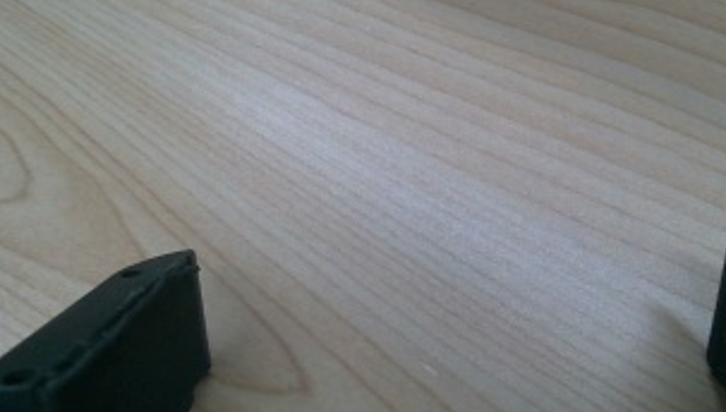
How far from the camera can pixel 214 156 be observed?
0.122 meters

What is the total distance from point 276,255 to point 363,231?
18 millimetres

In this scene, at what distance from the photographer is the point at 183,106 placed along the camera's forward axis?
0.425 ft

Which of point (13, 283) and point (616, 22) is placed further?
point (616, 22)

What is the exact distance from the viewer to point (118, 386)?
0.063 meters

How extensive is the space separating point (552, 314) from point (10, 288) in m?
0.107

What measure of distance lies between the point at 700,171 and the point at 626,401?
56 mm

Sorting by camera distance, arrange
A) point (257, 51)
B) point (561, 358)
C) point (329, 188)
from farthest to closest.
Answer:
point (257, 51)
point (329, 188)
point (561, 358)

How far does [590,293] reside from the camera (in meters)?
0.099

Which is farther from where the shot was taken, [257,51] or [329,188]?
[257,51]

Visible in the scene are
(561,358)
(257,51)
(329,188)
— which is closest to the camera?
(561,358)

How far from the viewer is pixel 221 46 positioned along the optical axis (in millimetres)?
139

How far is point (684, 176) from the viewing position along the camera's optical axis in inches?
4.35

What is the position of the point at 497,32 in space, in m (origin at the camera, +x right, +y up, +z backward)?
(0.035, 0.045, -0.135)

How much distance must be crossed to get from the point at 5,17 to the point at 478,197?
0.438 ft

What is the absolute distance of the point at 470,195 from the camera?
0.112 meters

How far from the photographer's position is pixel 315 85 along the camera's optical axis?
130 mm

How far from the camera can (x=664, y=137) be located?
11.6 cm

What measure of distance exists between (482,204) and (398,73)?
0.042 meters

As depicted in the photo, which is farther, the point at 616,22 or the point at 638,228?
the point at 616,22

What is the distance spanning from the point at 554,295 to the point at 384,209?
39 mm

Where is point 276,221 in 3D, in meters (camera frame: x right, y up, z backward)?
(-0.018, -0.003, -0.112)

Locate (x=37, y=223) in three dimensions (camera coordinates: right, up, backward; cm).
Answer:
(-6.8, -0.4, -11.6)
